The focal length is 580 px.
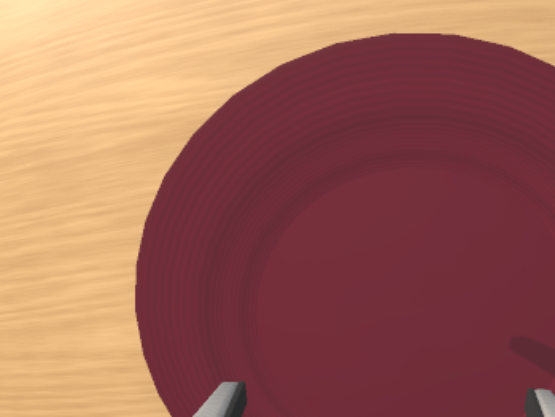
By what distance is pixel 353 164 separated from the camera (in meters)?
0.210

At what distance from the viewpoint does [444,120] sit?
19.5 cm

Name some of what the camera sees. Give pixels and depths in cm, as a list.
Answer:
- plate (412, 282): 21.9 cm

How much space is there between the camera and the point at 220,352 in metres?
0.237

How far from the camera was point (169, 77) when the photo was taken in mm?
221

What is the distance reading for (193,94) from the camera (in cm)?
22.1

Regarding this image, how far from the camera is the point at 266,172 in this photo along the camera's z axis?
0.212m

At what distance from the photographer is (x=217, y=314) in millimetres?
232
